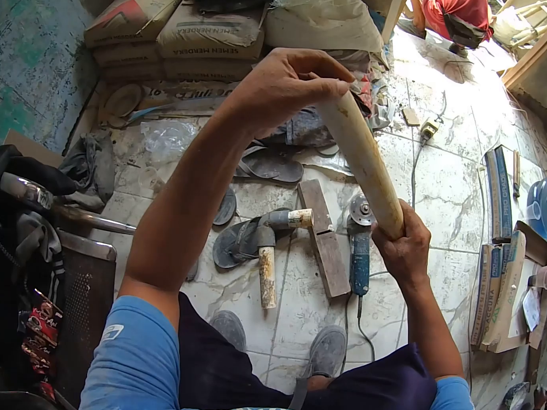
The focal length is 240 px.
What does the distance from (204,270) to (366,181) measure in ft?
1.867

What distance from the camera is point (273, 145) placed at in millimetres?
729

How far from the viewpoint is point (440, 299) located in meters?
0.654

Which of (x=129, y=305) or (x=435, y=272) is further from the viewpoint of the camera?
(x=435, y=272)

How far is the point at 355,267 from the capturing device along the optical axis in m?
0.636

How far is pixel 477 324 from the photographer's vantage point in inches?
23.44

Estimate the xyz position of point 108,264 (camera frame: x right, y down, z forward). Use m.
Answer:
(-0.309, 0.109, 0.368)

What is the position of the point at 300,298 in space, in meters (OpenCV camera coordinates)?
(0.075, 0.273, 0.670)

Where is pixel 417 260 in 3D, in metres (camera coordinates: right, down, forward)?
(0.211, 0.083, 0.308)

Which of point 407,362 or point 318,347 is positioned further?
point 318,347

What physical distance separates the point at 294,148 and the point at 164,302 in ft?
1.950

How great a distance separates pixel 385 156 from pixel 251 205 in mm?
492

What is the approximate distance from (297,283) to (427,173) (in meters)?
0.612

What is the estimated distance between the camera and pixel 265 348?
63.6 cm

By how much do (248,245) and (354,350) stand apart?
0.468 m

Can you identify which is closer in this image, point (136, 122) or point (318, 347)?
point (318, 347)

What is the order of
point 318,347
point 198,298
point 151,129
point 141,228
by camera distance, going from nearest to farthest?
point 141,228, point 318,347, point 198,298, point 151,129

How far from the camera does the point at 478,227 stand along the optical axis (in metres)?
0.710

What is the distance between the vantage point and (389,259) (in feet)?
1.074

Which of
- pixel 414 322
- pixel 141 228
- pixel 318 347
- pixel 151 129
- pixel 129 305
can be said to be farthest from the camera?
pixel 151 129

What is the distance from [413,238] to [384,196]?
83mm

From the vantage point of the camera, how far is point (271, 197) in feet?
2.457

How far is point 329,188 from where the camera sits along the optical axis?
74.7 centimetres
